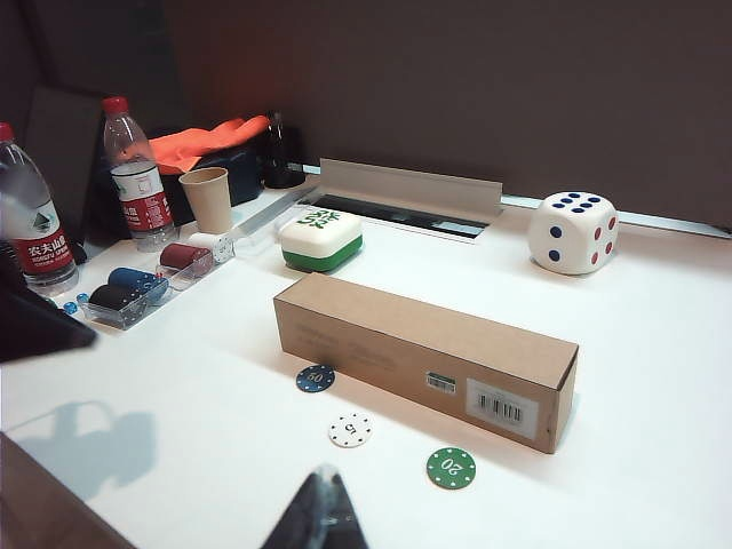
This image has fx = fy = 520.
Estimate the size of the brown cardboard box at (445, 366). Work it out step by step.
Real size: about 29.0 cm
Edge pixels: (278, 320), (571, 401)
Apparent size = sqrt((571 - 278)^2 + (401 - 320)^2) = 304 px
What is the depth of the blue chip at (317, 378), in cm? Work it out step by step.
Real size: about 3.8 cm
Edge pixels: (296, 378), (334, 378)
Apparent size = 334 - 296 = 38 px
Depth = focal length * real size / apparent size = 520 * 3.8 / 38 = 52.0 cm
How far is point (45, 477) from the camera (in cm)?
45.0
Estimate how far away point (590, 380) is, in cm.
48.8
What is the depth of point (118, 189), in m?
0.762
